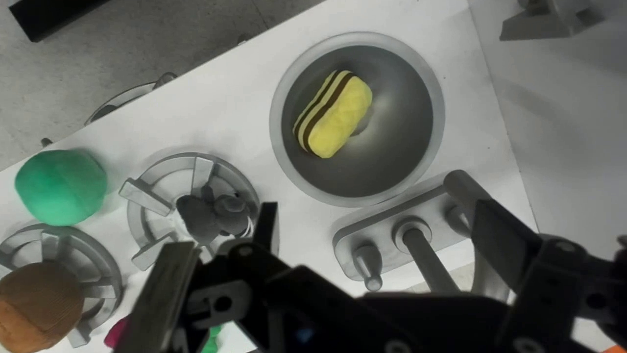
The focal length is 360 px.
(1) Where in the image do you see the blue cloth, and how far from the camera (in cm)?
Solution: Not visible.
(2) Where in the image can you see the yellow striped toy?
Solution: (338, 115)
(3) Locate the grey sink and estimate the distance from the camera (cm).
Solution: (433, 115), 35.1 centimeters
